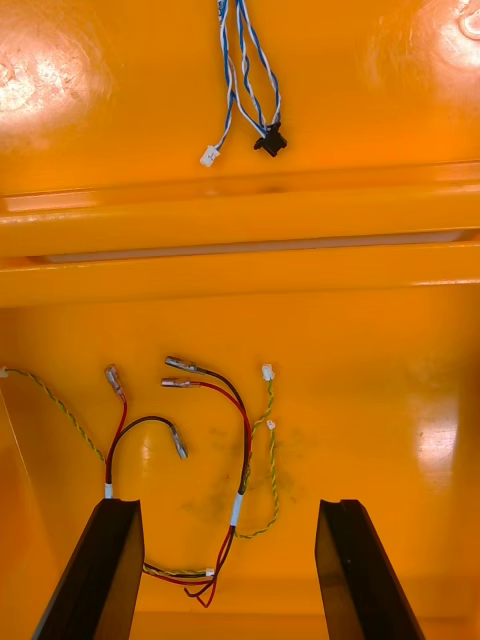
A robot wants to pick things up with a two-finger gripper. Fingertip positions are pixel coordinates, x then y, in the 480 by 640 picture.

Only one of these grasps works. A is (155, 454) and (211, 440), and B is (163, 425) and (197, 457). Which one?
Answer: A

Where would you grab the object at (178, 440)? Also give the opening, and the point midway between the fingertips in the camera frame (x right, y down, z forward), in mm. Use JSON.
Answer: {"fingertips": [[158, 450], [201, 429]], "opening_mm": 31, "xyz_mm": [-31, 72, 235]}

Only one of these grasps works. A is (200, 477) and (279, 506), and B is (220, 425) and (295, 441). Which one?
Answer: A

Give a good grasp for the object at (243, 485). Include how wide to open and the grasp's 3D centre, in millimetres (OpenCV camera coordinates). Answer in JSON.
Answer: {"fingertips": [[213, 514], [253, 521]], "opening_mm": 27, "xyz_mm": [1, 128, 254]}

